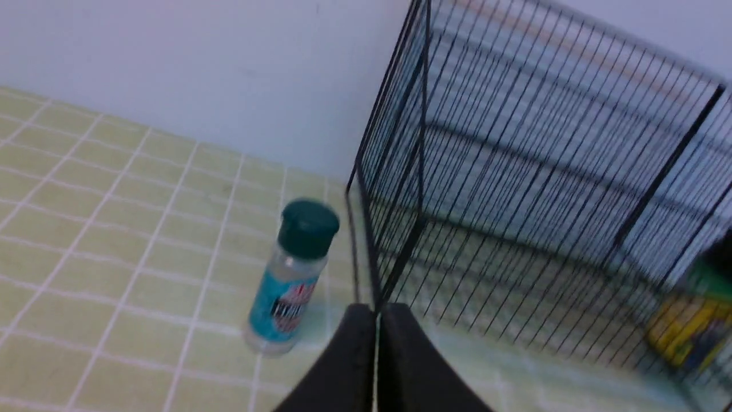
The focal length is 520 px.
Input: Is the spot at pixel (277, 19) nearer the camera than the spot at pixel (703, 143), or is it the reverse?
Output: spot at pixel (277, 19)
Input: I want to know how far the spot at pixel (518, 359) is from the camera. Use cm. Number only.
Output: 46.1
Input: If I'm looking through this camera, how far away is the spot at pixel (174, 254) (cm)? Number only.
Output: 40.2
